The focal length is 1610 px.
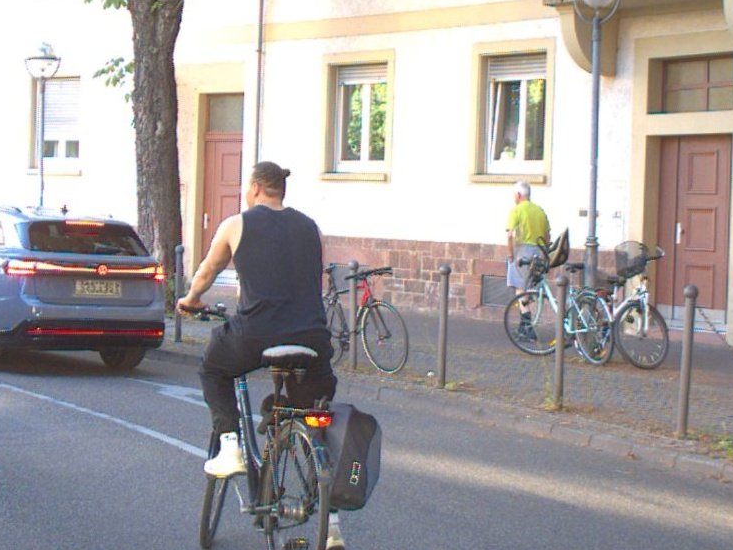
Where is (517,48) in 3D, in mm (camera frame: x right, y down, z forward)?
(1978, -2838, 21229)

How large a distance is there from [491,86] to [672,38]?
3.25 m

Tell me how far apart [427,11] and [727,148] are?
538 cm

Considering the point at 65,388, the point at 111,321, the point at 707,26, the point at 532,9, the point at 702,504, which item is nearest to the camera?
the point at 702,504

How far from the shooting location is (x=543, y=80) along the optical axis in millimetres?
21723

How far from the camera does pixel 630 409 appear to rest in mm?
12852

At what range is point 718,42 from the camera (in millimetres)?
18626

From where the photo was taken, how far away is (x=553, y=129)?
20.7 metres

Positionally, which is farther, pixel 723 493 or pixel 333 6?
pixel 333 6

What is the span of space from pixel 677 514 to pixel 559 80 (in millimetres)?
12367

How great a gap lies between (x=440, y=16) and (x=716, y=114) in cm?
501

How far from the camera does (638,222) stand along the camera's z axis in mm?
19639

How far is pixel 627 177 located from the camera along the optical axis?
19.8 m

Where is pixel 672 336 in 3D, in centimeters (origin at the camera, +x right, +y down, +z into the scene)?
(300, 57, 1599)

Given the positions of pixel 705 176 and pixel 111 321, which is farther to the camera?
pixel 705 176

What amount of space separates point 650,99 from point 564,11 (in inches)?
56.7

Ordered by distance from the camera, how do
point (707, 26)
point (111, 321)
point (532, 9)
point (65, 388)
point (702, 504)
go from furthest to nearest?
point (532, 9) > point (707, 26) > point (111, 321) > point (65, 388) > point (702, 504)

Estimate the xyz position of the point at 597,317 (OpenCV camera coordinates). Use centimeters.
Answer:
(231, 41, 1629)

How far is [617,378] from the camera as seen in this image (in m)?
14.9

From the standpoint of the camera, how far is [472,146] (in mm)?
21859

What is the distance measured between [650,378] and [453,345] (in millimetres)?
3384

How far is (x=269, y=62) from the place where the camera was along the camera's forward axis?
24.8m

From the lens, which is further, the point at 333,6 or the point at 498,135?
the point at 333,6
